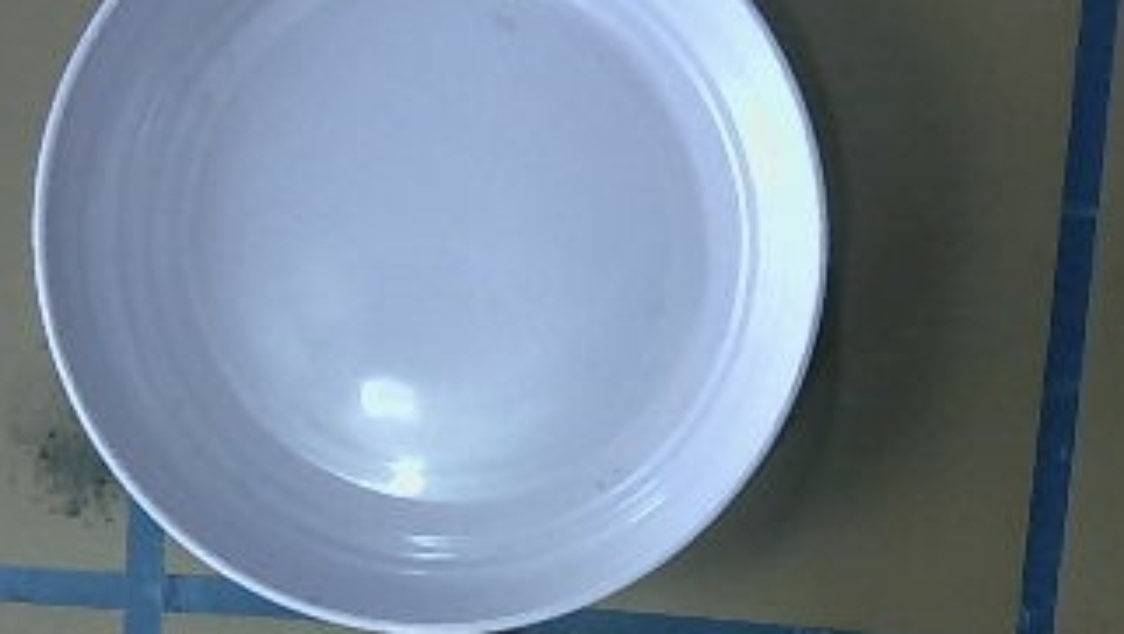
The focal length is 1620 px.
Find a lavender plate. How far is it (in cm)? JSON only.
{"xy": [435, 229], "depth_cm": 42.7}
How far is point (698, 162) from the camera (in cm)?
42.3
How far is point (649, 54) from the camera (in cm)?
41.9
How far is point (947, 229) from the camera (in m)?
0.429
